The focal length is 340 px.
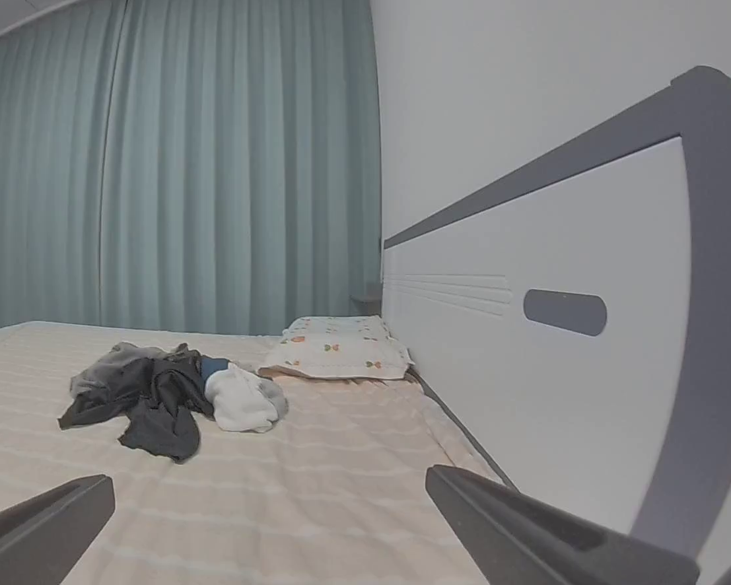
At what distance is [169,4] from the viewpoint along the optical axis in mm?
1652

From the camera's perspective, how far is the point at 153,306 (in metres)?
1.754

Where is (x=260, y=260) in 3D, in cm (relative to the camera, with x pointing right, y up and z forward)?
(-57.3, 18.1, 183.5)

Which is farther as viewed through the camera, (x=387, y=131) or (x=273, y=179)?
(x=273, y=179)

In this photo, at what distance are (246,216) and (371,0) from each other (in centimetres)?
154.2

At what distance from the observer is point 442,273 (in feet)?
2.704

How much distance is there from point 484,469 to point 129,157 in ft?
7.486

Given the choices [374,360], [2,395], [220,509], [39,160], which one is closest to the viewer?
[220,509]

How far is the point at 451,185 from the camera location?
2.563ft

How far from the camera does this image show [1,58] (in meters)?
1.435

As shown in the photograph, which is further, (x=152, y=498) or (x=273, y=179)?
(x=273, y=179)

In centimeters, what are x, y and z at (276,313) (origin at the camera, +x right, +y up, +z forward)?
(-49.0, -11.6, 186.2)

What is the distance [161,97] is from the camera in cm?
169.1

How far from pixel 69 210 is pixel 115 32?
52.67 inches

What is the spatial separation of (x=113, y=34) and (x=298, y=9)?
4.313ft

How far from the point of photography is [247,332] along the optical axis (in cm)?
182.9

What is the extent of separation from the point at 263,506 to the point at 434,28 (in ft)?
3.519

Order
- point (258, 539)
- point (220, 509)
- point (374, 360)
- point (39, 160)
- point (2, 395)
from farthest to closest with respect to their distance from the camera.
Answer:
point (39, 160) → point (374, 360) → point (2, 395) → point (220, 509) → point (258, 539)

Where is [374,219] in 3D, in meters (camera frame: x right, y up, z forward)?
(0.060, 0.404, 1.936)

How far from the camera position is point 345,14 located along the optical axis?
181.0 cm

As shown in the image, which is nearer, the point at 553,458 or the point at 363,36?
the point at 553,458

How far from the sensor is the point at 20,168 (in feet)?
5.096

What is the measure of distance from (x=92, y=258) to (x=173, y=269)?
1.935ft
